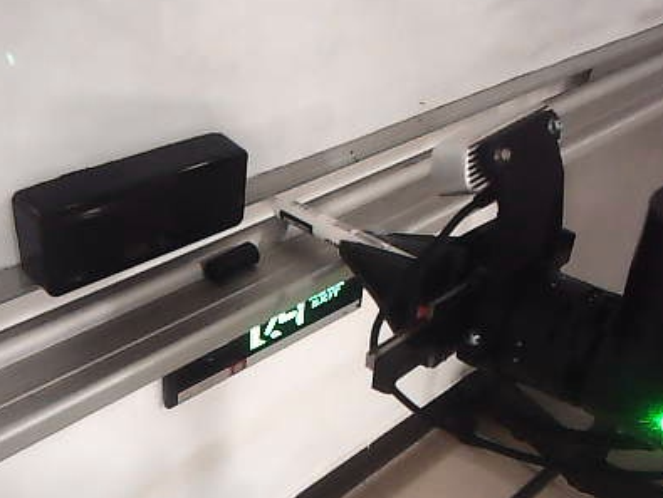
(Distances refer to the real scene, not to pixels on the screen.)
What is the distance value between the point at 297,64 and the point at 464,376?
137.2 centimetres

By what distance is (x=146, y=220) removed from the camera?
0.383 metres

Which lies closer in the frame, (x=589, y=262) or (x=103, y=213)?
(x=103, y=213)

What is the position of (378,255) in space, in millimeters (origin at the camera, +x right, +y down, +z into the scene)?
(25, 4, 415)

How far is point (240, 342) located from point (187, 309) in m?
0.649

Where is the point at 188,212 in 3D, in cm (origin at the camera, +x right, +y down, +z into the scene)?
(-7.6, -2.0, 40.3)

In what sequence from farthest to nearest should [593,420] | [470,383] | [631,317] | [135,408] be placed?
[470,383] > [135,408] > [593,420] > [631,317]

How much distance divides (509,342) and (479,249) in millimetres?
53

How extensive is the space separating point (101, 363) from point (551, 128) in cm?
24.1

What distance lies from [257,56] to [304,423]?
966 mm

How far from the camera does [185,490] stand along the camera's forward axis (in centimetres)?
111.9

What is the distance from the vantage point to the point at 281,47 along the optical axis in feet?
1.415

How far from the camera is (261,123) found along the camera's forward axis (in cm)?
44.9

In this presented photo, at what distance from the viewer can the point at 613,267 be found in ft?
4.531

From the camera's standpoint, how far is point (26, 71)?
32.7 centimetres

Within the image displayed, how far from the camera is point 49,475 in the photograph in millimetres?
875

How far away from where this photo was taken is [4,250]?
36.3 centimetres

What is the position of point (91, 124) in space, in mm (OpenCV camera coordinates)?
(-116, -60, 364)

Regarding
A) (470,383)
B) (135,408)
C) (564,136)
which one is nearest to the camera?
(564,136)

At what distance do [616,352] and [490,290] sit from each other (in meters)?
0.065

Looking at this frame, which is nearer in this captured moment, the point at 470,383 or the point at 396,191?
the point at 396,191

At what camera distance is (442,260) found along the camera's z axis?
386 mm

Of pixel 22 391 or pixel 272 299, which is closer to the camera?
pixel 22 391
